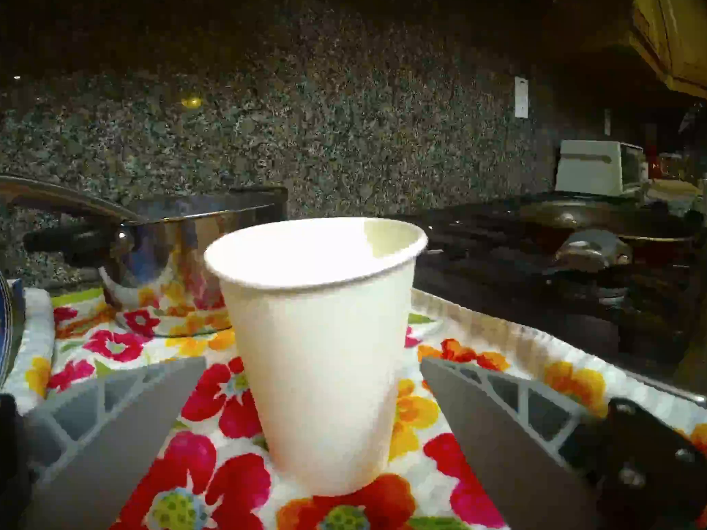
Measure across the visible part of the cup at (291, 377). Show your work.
Real size ≈ 11.9 cm
Edges: (275, 467), (321, 218)
Apparent size = √((321 - 275)² + (467 - 218)²) = 253 px
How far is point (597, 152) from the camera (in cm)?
88.6
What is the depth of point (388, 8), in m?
0.58
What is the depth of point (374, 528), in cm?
12.0
